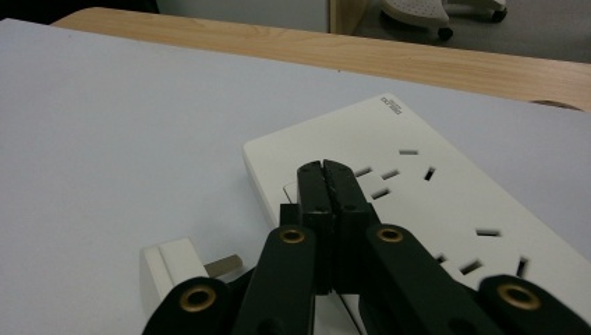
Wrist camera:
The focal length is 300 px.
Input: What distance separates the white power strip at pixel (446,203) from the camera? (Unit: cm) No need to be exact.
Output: 11 cm.
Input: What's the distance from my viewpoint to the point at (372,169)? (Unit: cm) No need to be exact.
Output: 13 cm.
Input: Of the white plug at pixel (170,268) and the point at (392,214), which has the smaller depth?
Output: The white plug at pixel (170,268).
